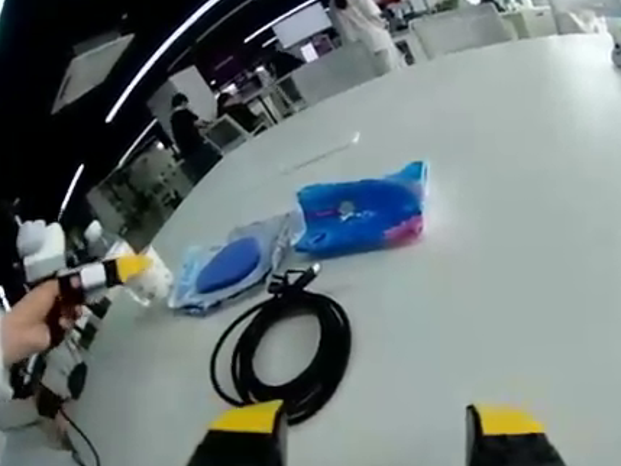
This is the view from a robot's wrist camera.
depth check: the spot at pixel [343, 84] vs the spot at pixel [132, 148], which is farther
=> My answer is the spot at pixel [132, 148].
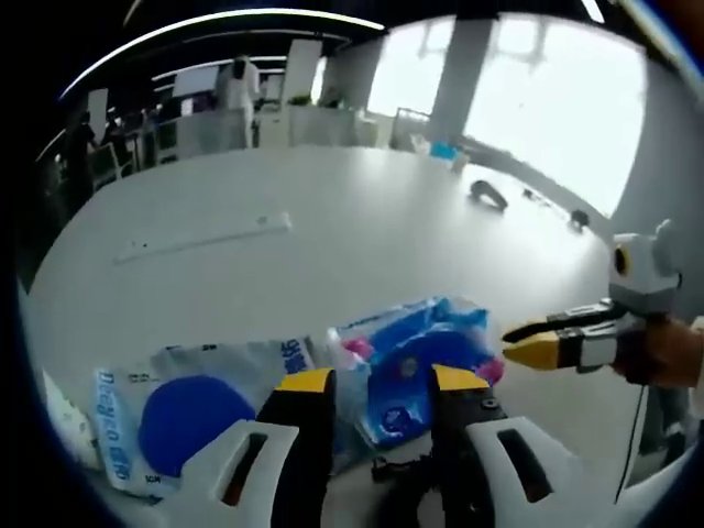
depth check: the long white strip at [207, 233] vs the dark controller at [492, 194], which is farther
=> My answer is the dark controller.
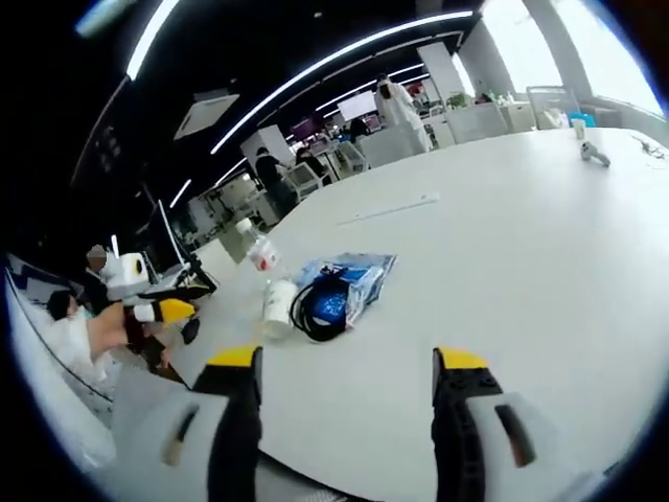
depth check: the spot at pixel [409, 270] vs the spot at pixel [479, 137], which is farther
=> My answer is the spot at pixel [479, 137].
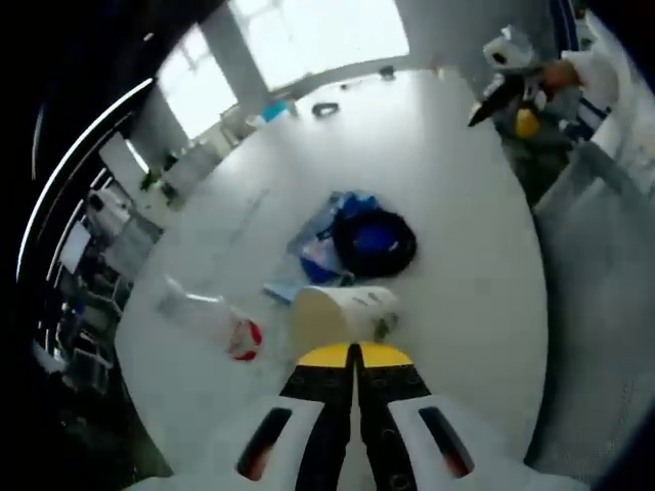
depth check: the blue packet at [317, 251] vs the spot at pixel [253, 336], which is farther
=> My answer is the blue packet at [317, 251].
